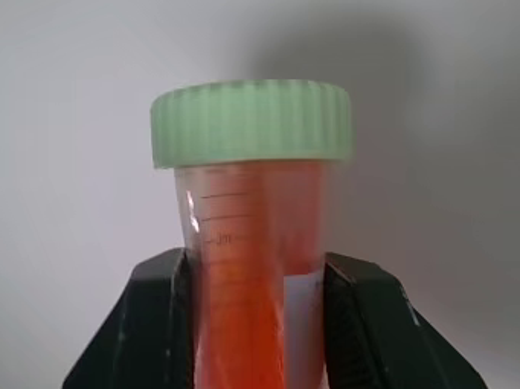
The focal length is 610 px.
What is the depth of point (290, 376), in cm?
9.4
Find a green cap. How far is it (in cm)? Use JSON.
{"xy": [246, 119], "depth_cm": 8.5}
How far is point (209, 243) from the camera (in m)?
0.092
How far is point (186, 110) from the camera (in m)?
0.088
